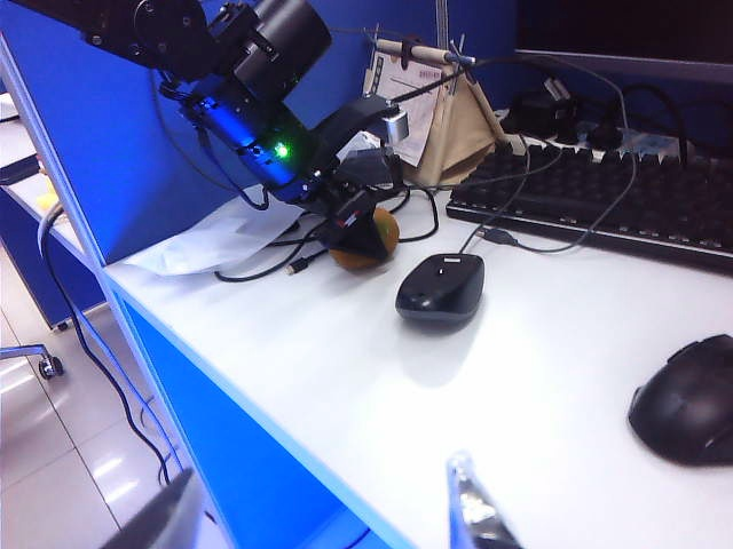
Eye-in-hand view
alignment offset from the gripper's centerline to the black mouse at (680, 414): 182 millimeters right; 144 millimeters down
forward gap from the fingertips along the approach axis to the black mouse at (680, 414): 155 millimeters
